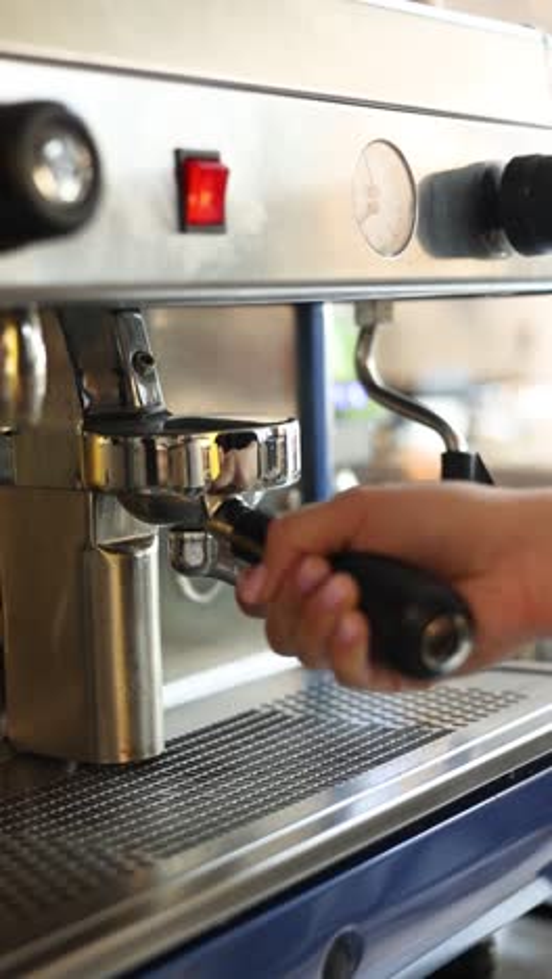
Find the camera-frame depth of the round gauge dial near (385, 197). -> Approximately 1093 mm.
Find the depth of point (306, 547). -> Approximately 1014 mm.
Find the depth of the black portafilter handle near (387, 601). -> Approximately 961 mm.
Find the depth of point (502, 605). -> Approximately 1064 mm.
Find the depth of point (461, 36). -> Approximately 1144 mm.
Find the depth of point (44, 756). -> Approximately 1177 mm.
